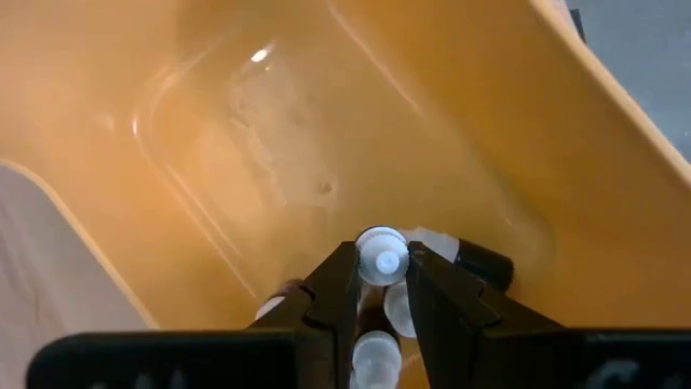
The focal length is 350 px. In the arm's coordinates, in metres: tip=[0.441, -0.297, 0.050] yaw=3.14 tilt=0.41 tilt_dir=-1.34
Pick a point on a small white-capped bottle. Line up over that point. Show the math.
Small white-capped bottle: pixel (380, 259)
Where the gripper would land: (385, 254)
Gap right in the image ≈ -0.001 m
Gap up in the image ≈ -0.001 m
Image right, in the arm's axes = (cos(yaw), sin(yaw)) = (cos(3.14), sin(3.14)) = (-1.000, 0.002)
Image up, in the arm's axes = (-sin(yaw), cos(yaw)) = (-0.002, -1.000)
Move = gap right × image right + gap up × image up = -0.001 × (-1.000, 0.002) + (-0.001) × (-0.002, -1.000) = (0.001, 0.001) m
Goal = tip + move = (0.441, -0.297) + (0.001, 0.001) = (0.442, -0.296) m
Length of the move = √(0.001² + 0.001²) = 0.001 m
Lined up already (within 0.02 m)? 0.001 < 0.02, so yes
